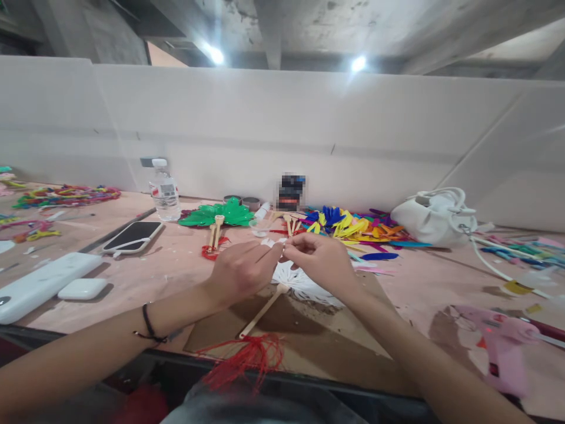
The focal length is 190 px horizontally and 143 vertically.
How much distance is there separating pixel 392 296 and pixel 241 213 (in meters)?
0.435

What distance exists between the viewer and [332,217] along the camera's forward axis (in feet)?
2.106

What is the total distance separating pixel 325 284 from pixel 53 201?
2.802 feet

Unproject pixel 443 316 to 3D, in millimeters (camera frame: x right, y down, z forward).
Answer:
(270, 237, 358)

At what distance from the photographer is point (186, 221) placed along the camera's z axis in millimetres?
518

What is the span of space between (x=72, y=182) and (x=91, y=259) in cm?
69.4

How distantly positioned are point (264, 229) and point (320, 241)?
0.943 ft

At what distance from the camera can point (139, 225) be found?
463mm

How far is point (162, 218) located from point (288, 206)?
0.413 meters

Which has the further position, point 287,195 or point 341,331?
point 287,195

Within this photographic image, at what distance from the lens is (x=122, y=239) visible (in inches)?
15.52

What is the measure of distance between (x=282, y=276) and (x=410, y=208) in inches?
19.69

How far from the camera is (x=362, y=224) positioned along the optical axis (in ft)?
2.029

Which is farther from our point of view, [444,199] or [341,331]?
[444,199]

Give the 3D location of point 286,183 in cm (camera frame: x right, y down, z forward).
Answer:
(1.1, -12.8, 65.4)

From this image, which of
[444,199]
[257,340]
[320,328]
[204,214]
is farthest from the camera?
[444,199]

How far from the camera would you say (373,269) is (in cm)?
44.7

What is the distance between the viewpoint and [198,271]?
1.147ft

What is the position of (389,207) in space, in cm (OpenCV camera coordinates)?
(40.2, -2.2, 78.4)

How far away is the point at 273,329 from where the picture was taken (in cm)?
26.8

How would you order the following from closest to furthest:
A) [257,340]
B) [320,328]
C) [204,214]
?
[257,340] → [320,328] → [204,214]

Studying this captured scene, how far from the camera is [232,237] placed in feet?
1.596
